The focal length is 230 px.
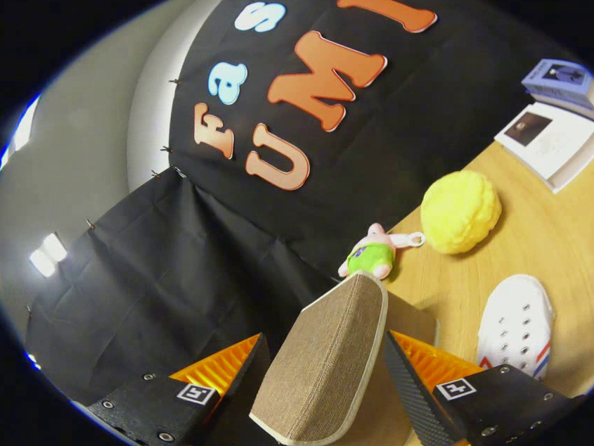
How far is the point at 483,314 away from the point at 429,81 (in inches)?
25.34

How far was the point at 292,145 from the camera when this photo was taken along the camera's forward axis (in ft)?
2.711

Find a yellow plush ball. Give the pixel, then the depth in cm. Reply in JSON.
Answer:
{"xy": [459, 212], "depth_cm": 28.1}

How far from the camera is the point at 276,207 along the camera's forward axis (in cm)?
110.0

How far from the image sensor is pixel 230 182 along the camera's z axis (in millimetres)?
1163

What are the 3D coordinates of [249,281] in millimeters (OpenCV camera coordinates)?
(-234, 312, 1055)

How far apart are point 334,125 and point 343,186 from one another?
26.3 cm

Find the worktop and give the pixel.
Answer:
(544, 219)

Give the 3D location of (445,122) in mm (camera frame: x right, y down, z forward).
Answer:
(400, -339, 494)

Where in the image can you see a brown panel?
[414, 321]

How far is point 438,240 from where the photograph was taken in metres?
0.323

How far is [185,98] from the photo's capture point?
3.057ft

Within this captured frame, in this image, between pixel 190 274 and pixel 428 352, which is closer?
pixel 428 352

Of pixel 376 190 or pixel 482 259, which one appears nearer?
pixel 482 259

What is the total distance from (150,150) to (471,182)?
7.060 ft

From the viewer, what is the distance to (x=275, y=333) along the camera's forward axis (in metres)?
0.932

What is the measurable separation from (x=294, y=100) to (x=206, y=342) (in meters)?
1.121

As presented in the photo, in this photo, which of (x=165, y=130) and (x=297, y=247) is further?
(x=165, y=130)

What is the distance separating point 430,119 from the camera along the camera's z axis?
51.4 cm

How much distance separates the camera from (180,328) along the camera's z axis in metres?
0.812
